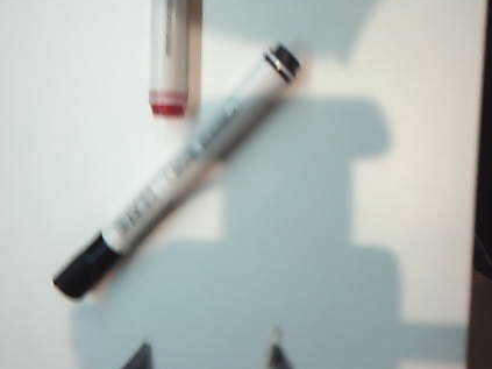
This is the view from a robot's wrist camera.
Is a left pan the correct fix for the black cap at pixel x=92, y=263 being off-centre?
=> yes
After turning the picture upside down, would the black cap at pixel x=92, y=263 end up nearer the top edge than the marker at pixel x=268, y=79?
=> yes
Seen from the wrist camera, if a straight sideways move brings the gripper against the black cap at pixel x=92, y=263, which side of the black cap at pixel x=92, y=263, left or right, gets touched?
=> right
